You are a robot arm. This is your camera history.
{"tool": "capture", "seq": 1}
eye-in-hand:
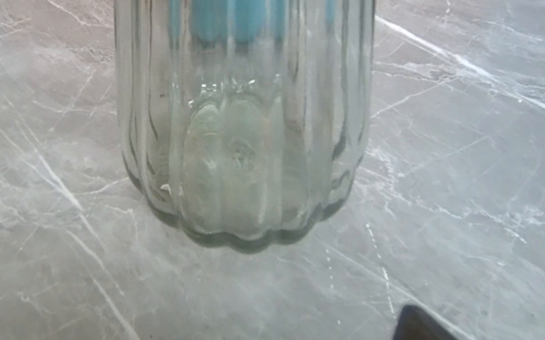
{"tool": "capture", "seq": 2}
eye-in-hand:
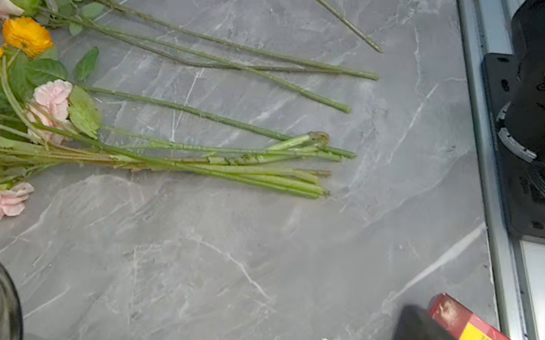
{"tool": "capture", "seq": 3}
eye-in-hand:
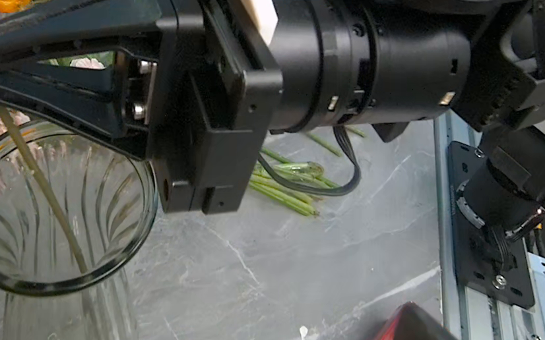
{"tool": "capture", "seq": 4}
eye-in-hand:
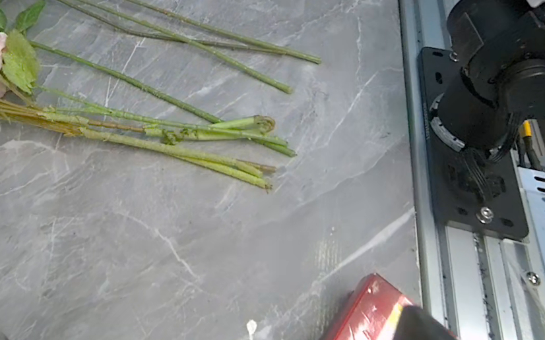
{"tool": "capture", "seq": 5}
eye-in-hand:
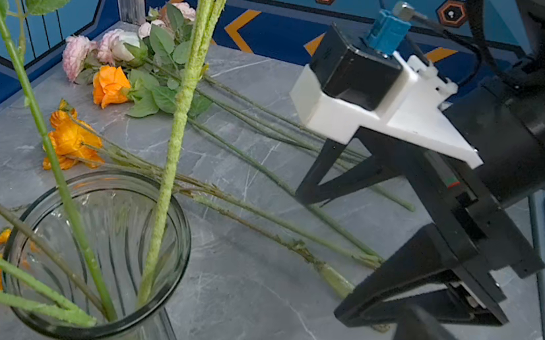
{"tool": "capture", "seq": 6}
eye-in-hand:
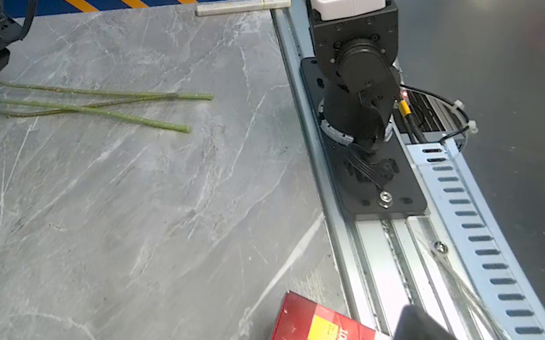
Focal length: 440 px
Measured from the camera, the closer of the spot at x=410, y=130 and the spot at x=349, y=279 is the spot at x=349, y=279.
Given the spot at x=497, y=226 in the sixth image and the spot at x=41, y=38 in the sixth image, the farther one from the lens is the spot at x=41, y=38 in the sixth image.
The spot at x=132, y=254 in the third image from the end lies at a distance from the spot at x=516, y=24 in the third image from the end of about 33.2 centimetres.
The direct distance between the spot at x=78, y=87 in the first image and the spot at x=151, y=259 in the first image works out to 10.6 centimetres.
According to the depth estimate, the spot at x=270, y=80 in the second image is 52.4 centimetres from the camera.
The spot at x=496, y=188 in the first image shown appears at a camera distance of 21.9 centimetres.
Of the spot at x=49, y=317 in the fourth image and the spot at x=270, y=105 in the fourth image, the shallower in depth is the spot at x=49, y=317 in the fourth image.
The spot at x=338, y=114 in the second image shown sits 50.3 centimetres from the camera.
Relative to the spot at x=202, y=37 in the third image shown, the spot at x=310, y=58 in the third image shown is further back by 2.9 centimetres.
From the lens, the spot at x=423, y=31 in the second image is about 56.3 centimetres away.
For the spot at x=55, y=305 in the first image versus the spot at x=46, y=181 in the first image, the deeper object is the spot at x=46, y=181 in the first image.
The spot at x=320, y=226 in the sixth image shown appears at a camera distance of 41.0 centimetres.
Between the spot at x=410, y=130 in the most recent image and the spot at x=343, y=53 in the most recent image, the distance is 15.4 centimetres.
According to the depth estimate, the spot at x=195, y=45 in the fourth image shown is 48.3 centimetres from the camera.
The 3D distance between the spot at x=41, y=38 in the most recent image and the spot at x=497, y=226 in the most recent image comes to 54.7 centimetres.
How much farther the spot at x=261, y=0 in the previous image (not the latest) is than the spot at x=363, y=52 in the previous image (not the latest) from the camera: 60.3 centimetres.
